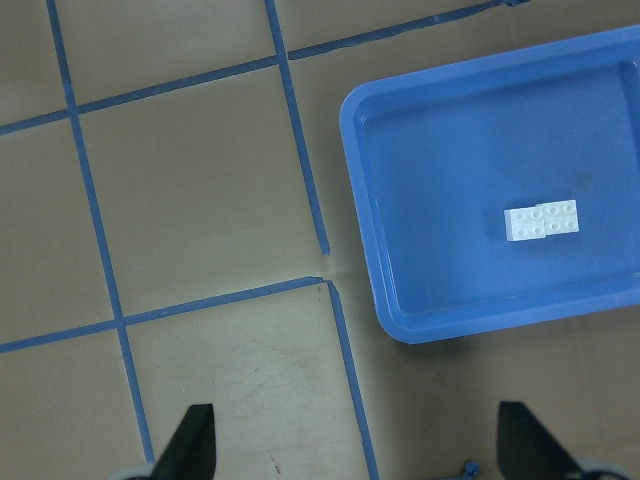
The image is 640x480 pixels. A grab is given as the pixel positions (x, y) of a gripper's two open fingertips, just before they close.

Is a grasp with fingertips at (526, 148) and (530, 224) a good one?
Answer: No

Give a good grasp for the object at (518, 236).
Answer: [[533, 194], [542, 246]]

